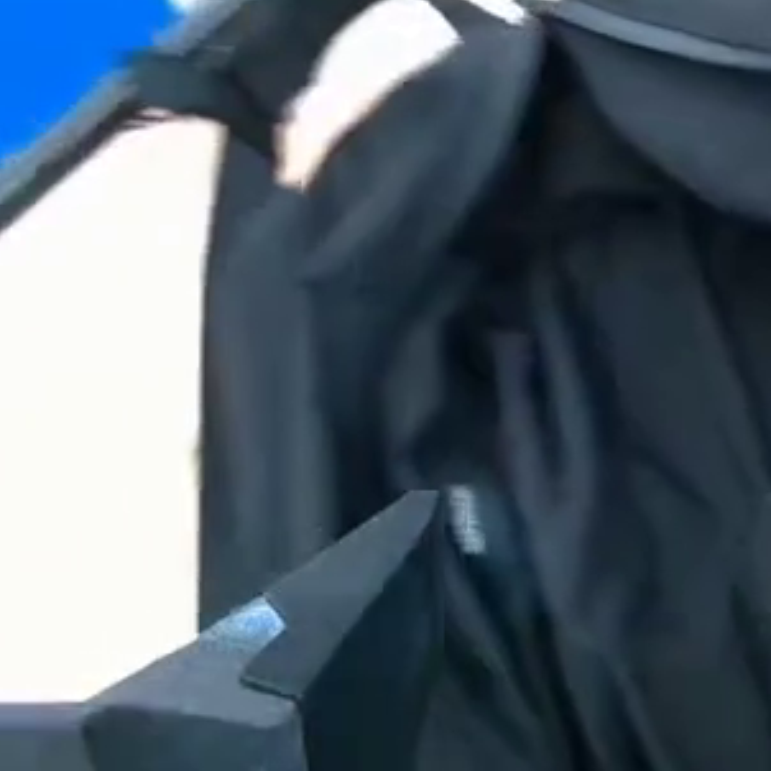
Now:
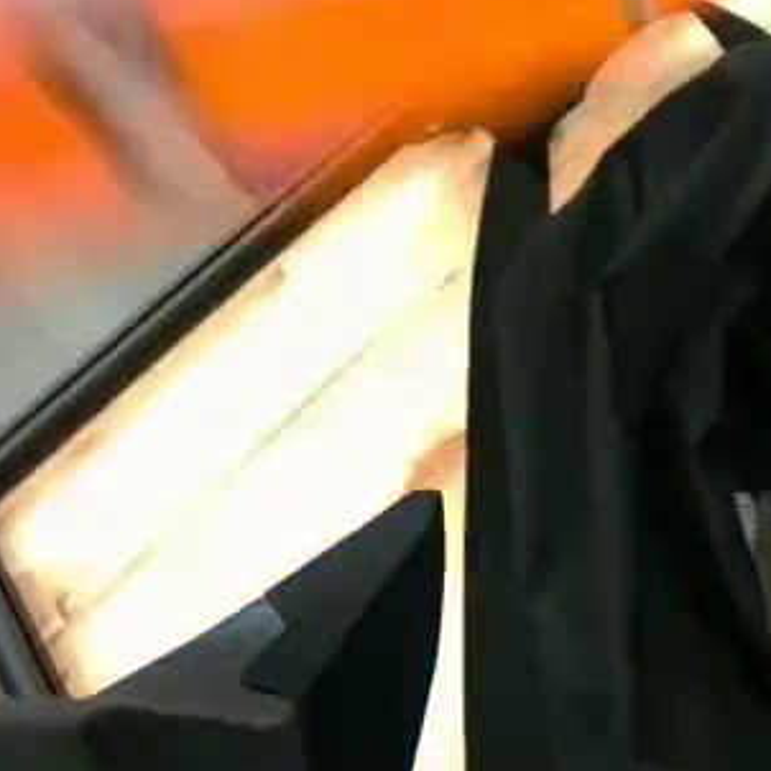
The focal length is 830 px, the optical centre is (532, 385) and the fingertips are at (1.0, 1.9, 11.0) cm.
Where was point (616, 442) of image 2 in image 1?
[327, 443]
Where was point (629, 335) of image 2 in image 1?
[341, 332]
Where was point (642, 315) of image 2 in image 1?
[353, 308]
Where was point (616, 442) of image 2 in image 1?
[327, 443]
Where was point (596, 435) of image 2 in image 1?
[308, 436]
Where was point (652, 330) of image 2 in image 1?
[365, 326]
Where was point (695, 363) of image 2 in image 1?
[411, 360]
